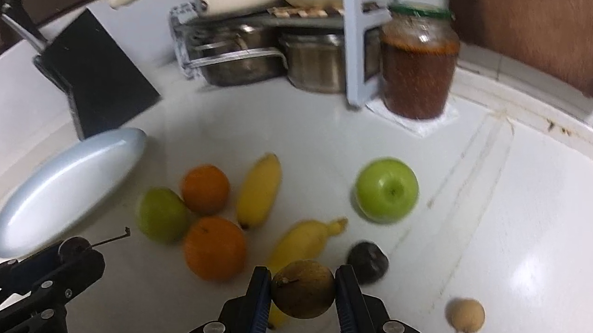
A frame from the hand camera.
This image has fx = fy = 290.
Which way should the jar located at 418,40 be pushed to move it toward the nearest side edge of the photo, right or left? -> right
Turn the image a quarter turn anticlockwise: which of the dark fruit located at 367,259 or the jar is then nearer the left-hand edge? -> the jar
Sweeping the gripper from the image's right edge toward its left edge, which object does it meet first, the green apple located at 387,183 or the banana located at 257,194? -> the green apple
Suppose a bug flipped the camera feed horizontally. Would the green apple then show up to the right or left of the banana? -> left
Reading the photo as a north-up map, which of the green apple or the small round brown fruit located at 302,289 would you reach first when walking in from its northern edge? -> the green apple
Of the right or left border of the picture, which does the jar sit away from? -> left
